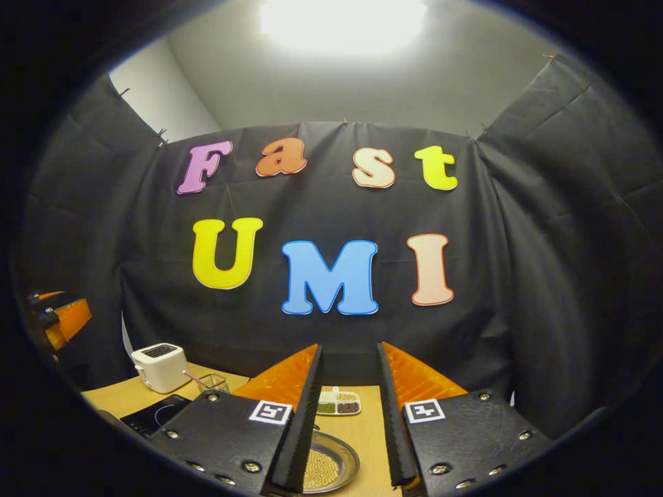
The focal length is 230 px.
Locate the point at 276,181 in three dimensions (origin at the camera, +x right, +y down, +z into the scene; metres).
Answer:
(-0.236, -0.319, 0.881)

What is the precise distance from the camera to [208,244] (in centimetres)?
83.2

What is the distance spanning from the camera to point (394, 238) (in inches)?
31.76

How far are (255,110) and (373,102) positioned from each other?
3.636ft

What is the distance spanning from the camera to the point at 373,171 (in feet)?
2.842

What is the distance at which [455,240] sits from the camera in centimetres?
78.0

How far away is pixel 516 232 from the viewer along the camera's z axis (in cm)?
59.5

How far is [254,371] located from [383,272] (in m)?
0.700

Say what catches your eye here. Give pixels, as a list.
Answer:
- white toaster [160,366]
- shallow round metal pot [326,466]
- light wooden table [364,428]

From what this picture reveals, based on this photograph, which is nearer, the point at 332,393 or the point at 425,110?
the point at 332,393

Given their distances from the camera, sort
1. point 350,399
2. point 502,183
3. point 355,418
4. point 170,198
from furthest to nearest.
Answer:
1. point 170,198
2. point 502,183
3. point 350,399
4. point 355,418

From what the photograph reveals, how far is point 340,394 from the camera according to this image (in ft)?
2.033

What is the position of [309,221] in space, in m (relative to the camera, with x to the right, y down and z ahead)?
(-0.084, -0.118, 0.841)

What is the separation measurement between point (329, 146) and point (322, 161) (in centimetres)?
9.9

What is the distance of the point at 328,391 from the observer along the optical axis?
25.90 inches

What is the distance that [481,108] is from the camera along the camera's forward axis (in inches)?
48.54

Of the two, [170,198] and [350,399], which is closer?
[350,399]

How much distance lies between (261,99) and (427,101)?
1.475 meters
